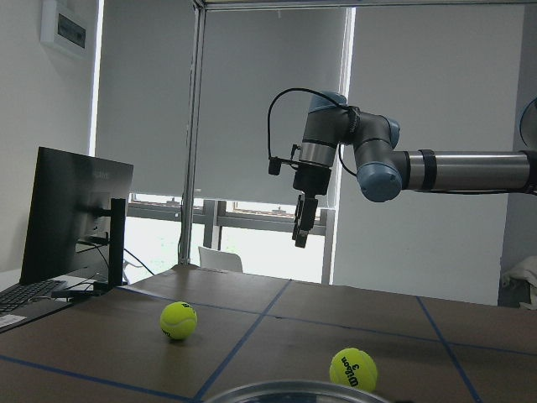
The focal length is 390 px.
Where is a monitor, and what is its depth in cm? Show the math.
Location: (77, 186)
Edges: (69, 273), (86, 155)
Size in the image = sqrt((86 - 69)^2 + (273 - 155)^2) = 119 px
Physical size: about 32.0 cm
Distance = focal length * physical size / size in the image = 390 * 32.0 / 119 = 104.9 cm
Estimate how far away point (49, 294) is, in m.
1.19
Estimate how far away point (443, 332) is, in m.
0.90
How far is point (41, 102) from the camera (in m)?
2.38
